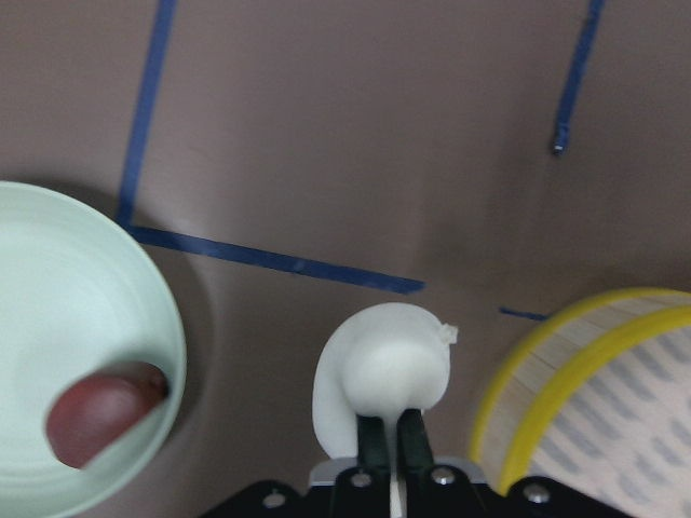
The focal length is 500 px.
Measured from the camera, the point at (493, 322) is 317 mm away.
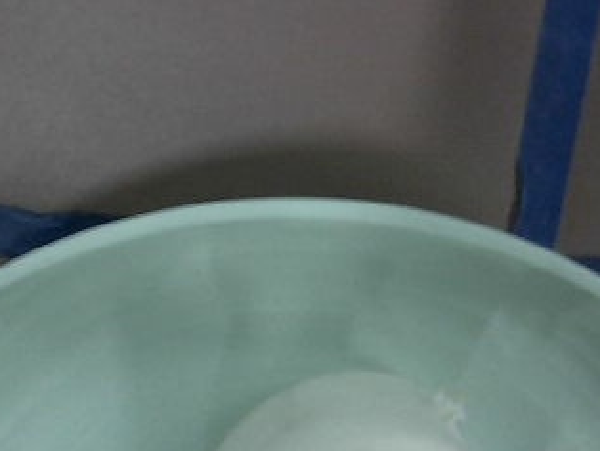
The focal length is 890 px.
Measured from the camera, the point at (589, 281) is 141 mm away.
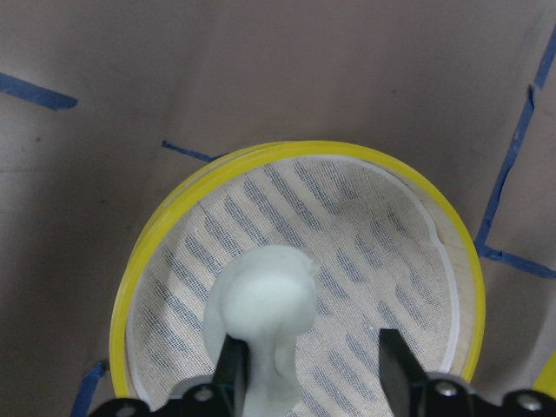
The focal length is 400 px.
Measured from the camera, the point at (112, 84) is 235 mm away.
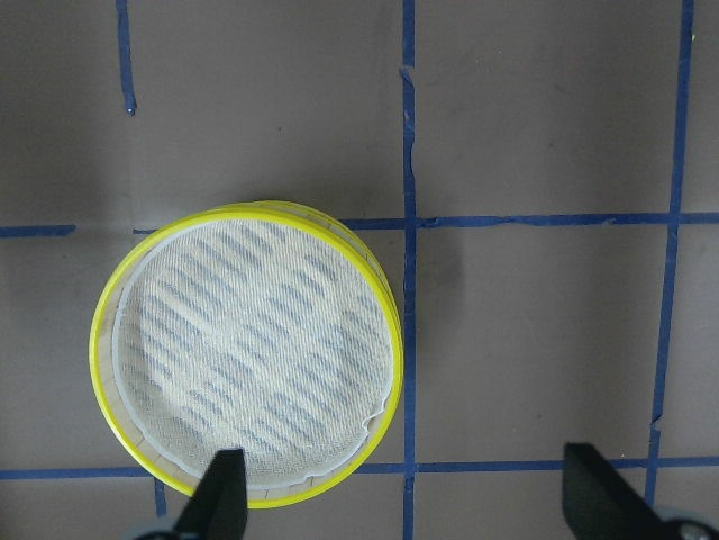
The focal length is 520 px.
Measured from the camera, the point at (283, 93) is 449 mm away.
